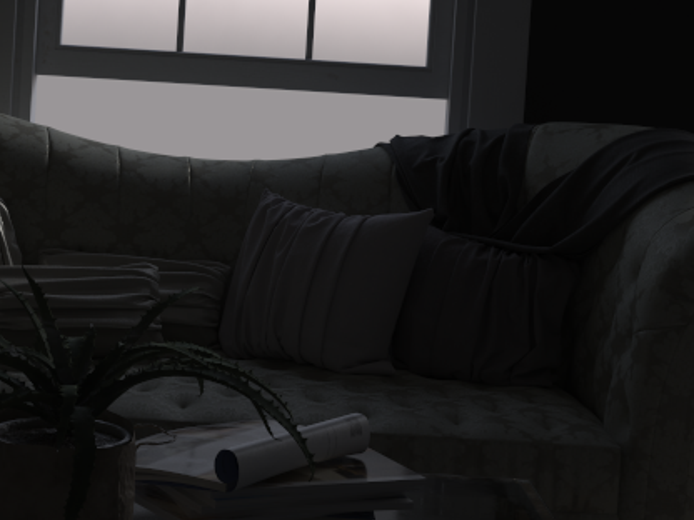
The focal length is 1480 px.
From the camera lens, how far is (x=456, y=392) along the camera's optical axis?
3736 millimetres

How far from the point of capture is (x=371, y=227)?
3942 millimetres

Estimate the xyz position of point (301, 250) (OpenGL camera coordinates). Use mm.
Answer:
(-123, 26, -3949)

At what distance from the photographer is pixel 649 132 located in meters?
3.96

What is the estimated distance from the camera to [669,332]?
11.0 feet

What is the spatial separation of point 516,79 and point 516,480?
101 inches

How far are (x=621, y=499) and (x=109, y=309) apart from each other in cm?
136

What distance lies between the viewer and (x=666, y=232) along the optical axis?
137 inches

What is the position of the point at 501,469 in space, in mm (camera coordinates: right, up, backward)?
(343, -464, -3357)

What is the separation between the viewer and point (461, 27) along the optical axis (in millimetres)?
4797

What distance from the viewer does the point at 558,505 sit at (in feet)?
11.1

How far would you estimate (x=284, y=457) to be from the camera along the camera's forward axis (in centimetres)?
197

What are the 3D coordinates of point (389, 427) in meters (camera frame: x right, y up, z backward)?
(0.09, -0.38, -3.38)

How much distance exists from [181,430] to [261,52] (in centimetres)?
282

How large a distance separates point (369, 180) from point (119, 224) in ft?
2.40

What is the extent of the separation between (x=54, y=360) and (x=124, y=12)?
326 centimetres

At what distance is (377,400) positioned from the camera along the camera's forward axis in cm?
354
